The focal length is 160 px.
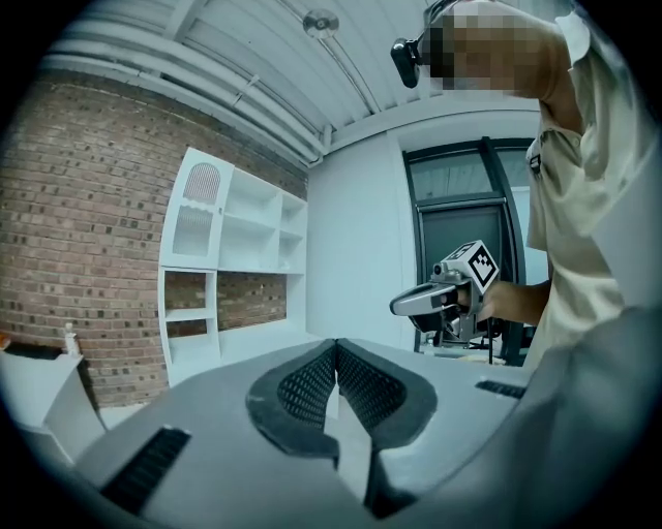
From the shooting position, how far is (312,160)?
62.69 inches

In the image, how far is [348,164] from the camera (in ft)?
5.142

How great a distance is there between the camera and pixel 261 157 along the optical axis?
4.331 ft

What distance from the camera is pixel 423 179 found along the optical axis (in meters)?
1.429

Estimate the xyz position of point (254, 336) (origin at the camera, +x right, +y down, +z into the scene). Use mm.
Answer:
(-613, 575, 1089)

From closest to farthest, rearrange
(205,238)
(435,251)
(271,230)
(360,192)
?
(205,238), (271,230), (435,251), (360,192)

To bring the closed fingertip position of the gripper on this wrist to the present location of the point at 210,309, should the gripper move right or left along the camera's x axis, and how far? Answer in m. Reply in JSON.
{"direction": "left", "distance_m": 0.723}

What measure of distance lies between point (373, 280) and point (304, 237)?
0.715m

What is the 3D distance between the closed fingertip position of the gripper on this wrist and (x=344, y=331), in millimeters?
1414

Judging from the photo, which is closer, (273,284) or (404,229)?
(404,229)

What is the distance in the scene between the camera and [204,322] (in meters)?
0.883

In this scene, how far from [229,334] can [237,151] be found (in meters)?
1.543

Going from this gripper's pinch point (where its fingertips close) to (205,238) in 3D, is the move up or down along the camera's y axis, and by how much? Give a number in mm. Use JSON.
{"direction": "up", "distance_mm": 190}

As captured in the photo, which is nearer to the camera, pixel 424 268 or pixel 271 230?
pixel 271 230

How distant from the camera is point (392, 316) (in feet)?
3.902

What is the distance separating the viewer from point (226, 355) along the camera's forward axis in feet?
2.402

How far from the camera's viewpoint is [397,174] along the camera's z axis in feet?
4.128

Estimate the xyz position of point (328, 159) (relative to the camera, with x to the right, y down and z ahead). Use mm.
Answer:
(-59, -1289, 1731)

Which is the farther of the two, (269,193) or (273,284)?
(273,284)

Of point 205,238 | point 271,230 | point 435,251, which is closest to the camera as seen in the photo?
point 205,238

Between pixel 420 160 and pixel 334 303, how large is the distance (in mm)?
1824

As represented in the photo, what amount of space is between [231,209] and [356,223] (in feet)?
3.530

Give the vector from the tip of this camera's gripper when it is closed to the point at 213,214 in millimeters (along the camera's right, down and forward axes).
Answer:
(-669, -325, 612)

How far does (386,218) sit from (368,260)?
40.4cm

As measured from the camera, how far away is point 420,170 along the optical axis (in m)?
1.445

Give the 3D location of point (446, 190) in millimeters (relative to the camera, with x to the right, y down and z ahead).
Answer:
(1147, -740, 1300)

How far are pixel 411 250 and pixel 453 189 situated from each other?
88.4 cm
